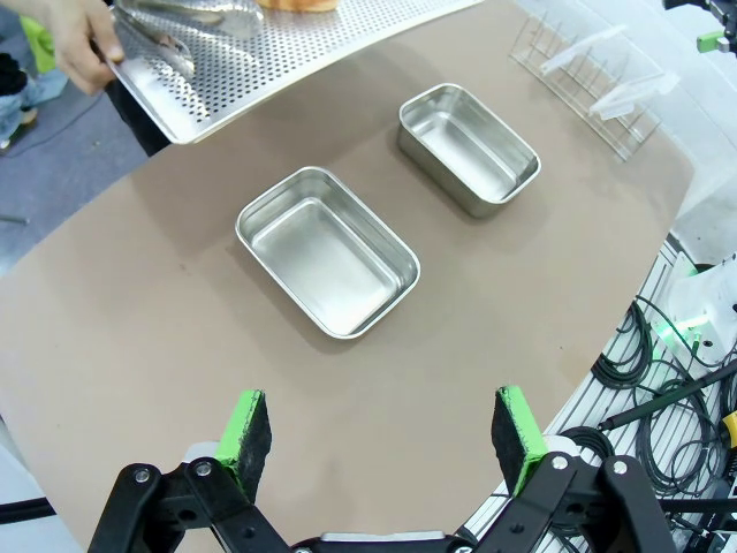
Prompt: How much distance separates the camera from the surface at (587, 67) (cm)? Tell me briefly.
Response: Depth: 70.9 cm.

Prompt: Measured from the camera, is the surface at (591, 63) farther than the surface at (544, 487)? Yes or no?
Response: Yes

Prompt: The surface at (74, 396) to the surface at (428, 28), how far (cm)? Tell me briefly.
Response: Close to 80.0 cm.

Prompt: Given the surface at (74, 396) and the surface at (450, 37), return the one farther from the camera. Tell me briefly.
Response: The surface at (450, 37) is deeper.

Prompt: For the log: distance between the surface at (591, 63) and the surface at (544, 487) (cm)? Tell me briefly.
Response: Looks like 92.6 cm.

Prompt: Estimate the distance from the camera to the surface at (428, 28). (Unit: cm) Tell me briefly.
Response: I'd say 66.7 cm.

